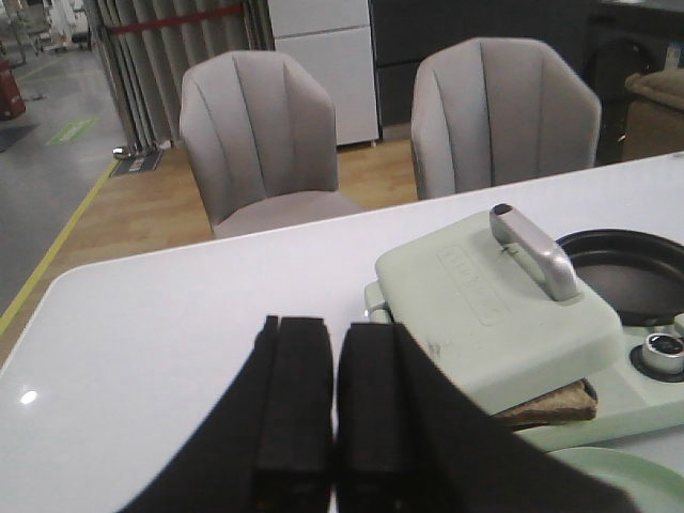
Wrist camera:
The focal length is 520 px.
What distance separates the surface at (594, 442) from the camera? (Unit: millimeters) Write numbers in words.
four hundred forty-five millimetres

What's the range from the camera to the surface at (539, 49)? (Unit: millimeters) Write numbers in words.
one thousand three hundred forty millimetres

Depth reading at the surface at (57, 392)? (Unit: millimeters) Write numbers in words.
six hundred sixteen millimetres

